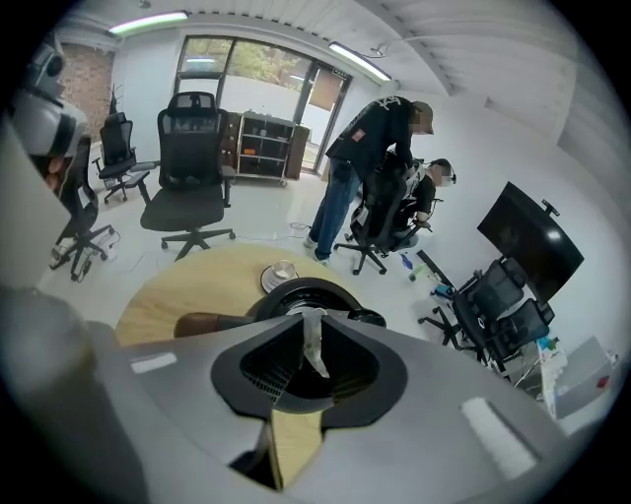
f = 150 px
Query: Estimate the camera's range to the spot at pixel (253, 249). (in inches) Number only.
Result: 15.6
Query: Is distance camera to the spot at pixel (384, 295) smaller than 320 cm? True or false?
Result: True.
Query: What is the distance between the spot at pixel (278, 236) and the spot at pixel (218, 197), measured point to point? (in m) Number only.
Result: 0.785
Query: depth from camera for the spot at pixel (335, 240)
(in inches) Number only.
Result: 72.8
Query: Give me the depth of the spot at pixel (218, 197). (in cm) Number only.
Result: 87.6
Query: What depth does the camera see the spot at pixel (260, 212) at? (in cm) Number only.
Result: 181.3
